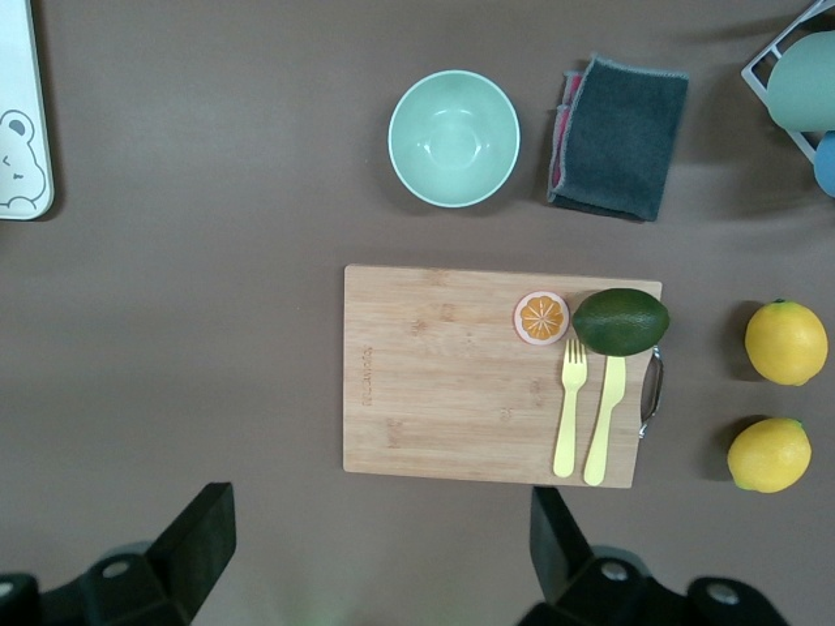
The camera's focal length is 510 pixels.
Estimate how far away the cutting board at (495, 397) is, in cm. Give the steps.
Actual size: about 23.7 cm
Edges: (491, 480), (503, 273)
Size in the image = sqrt((503 - 491)^2 + (480 - 273)^2) = 207 px
Depth = focal length * actual size / size in the image = 510 * 23.7 / 207 = 58.4 cm
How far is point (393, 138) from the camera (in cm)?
46.7
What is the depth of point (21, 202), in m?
0.541
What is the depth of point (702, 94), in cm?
48.8
